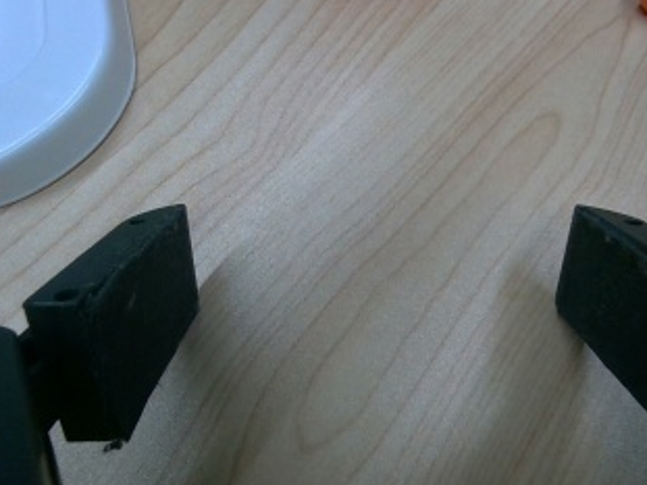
- Which is the far one, the spot at pixel (223, 298) or the spot at pixel (596, 227)?
- the spot at pixel (223, 298)
- Is the spot at pixel (263, 88) less than 0.24 m out from the lens?
- yes
- Checking: how far is the spot at pixel (331, 142) from my camera right now, in m?
- 0.117 m
- For this image, determine the depth of the spot at pixel (533, 406). (in m)
- 0.089 m
- What's the camera's distance to the spot at pixel (277, 284), in m?
- 0.102 m
- Measure how far the spot at pixel (223, 298) and the spot at pixel (331, 142) are from each other. (in m)
- 0.048 m
- Report the depth value at the spot at pixel (440, 125). (in m)
- 0.118 m
